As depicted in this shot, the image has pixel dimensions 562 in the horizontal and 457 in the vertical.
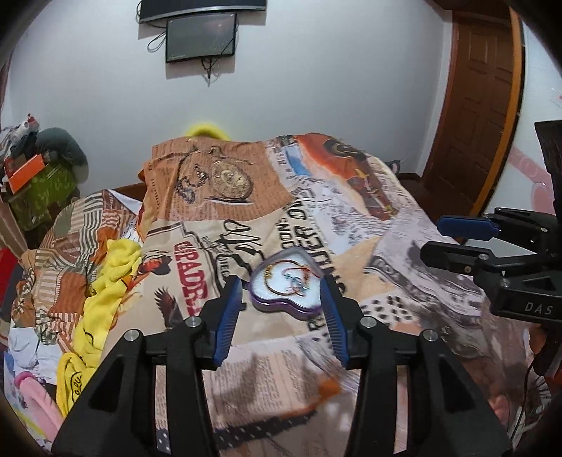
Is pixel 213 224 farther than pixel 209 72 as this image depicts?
No

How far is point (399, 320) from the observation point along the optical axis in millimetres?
213

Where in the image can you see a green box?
[42,190]

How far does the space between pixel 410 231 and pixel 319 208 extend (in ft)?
0.641

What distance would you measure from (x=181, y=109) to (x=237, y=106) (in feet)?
1.180

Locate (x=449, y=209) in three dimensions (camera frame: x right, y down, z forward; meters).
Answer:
(1.580, -0.162, 1.572)

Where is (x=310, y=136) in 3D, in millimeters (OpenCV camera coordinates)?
(112, -346, 779)

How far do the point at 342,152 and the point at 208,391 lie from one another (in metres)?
0.748

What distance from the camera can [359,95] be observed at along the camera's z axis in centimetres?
131.2

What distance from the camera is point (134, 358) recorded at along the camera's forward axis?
0.051 meters

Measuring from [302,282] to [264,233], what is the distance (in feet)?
0.521

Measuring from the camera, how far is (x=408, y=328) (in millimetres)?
203

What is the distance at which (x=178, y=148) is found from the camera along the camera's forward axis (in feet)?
1.747

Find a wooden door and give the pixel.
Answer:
(481, 105)

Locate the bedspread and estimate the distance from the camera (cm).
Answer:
[351,225], 37.3 cm

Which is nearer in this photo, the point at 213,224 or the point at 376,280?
the point at 376,280

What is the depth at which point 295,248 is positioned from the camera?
30.9 cm

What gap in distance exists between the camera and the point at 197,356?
62 mm

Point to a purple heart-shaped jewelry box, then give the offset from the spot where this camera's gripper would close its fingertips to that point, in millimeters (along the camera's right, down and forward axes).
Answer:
[286, 287], offset (7, 44, 143)

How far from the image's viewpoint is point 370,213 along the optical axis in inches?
18.29

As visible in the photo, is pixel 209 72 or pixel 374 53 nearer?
pixel 209 72
